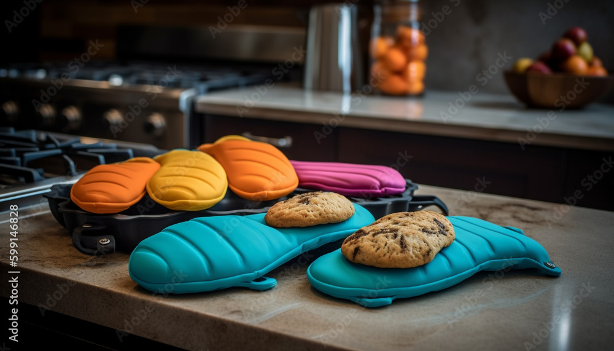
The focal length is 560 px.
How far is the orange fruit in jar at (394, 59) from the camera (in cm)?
205.7
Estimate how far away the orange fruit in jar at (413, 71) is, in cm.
208.2
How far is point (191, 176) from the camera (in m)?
0.692
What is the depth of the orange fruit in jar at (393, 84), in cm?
209.4
